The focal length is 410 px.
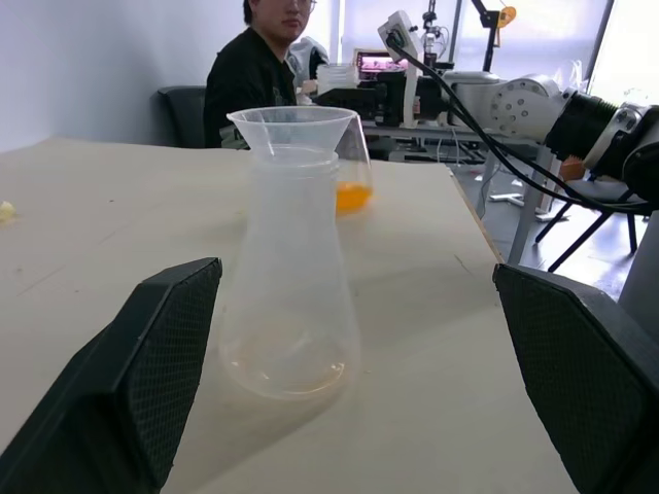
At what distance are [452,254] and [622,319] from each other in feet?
1.006

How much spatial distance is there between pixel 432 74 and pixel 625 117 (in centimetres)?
16.7

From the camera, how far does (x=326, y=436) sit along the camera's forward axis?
7.25 inches

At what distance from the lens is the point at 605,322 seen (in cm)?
6.6

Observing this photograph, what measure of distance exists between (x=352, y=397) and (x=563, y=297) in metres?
0.151

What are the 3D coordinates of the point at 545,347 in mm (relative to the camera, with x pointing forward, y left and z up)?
(77, -41, -19)

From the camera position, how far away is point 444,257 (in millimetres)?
362

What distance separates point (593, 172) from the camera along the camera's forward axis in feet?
1.143

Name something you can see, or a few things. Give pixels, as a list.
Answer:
- funnel [292, 128]
- bottle [286, 300]

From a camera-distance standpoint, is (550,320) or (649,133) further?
(649,133)

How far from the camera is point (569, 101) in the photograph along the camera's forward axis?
1.101 ft

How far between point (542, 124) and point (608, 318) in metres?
0.338

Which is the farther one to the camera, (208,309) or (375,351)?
(375,351)

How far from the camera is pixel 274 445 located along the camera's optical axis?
0.179 meters

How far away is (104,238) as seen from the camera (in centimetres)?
36.8

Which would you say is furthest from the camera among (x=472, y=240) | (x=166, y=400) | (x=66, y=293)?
(x=472, y=240)

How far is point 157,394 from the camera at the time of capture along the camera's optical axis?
0.212ft

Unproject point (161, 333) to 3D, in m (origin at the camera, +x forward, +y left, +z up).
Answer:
(0.066, 0.027, -0.014)
